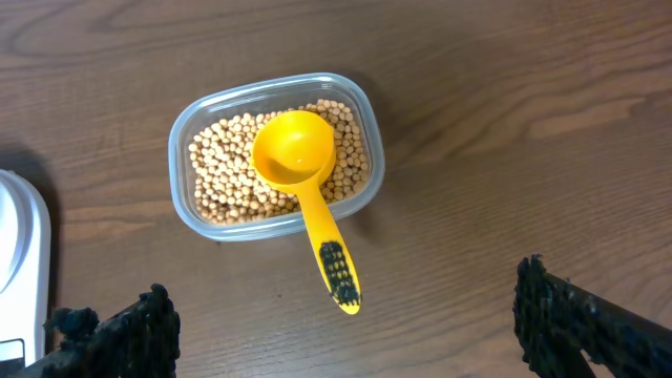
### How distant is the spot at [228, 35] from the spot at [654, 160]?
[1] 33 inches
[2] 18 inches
2

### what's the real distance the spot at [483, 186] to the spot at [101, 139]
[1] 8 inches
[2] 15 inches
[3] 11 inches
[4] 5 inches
2

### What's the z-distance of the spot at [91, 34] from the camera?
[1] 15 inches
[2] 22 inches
1

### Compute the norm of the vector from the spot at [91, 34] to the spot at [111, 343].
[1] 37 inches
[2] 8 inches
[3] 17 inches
3

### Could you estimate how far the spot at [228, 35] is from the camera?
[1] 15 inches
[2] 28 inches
1

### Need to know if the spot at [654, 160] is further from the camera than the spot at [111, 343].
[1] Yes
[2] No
1

